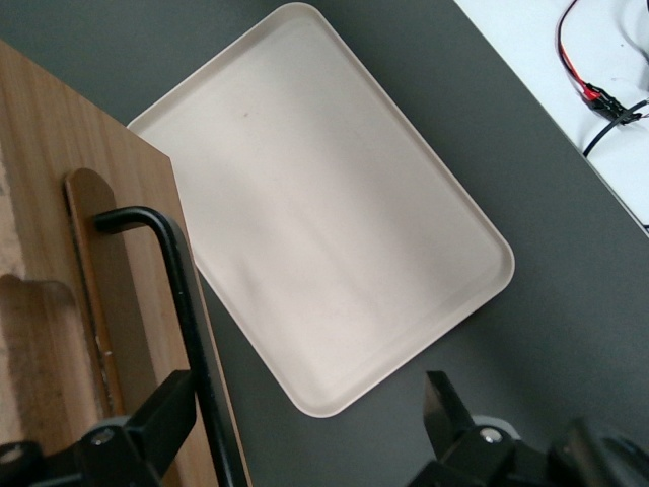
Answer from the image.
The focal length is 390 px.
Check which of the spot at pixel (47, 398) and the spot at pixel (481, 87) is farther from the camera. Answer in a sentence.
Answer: In terms of distance to the camera, between the spot at pixel (47, 398) and the spot at pixel (481, 87) the larger belongs to the spot at pixel (481, 87).
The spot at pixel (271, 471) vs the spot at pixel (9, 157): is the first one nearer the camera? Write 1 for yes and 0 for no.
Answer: 0
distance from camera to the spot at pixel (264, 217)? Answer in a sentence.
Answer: The distance between the lens and the spot at pixel (264, 217) is 43.0cm.
